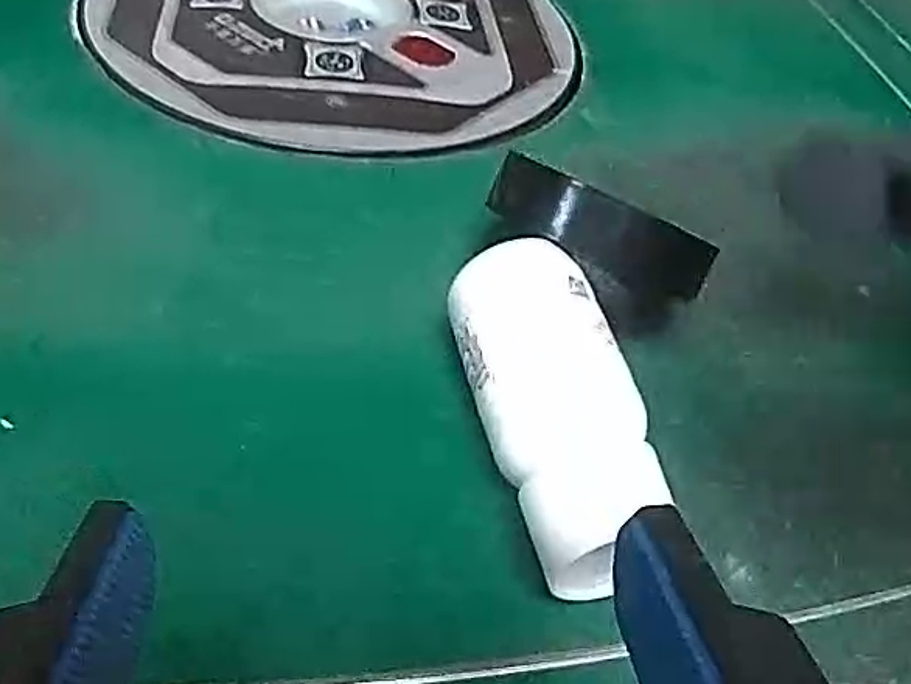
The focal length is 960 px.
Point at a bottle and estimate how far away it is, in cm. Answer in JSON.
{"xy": [561, 420], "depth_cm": 19.0}
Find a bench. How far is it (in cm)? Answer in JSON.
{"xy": [87, 319], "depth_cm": 22.7}
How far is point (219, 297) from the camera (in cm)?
24.0
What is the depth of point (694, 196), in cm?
30.5
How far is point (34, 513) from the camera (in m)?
0.186
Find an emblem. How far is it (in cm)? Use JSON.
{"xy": [328, 31], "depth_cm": 34.6}
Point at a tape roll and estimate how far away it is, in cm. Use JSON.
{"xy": [608, 233], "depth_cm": 22.5}
